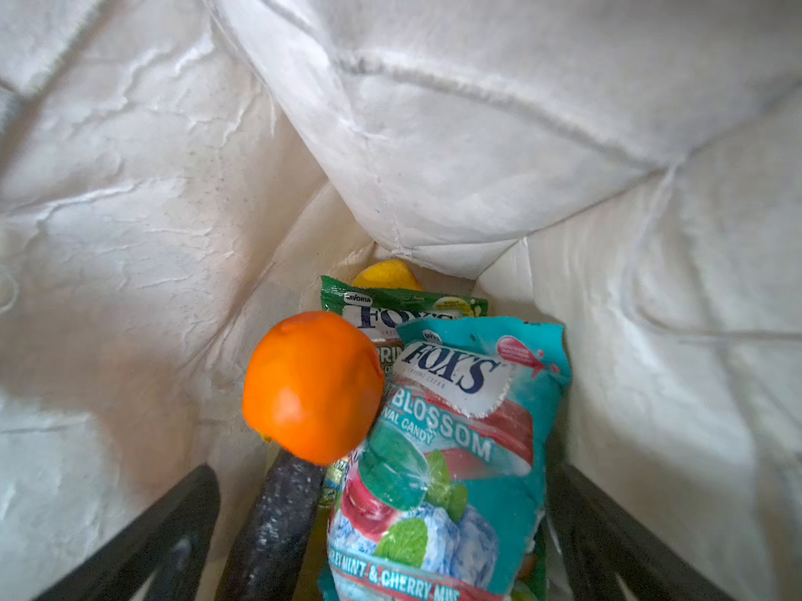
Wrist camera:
The lateral shift required before the jaws line up with the green packet seen at (375, 309) is 0.5 centimetres left.
The scene depth at the green packet seen at (375, 309) is 25.6 centimetres.
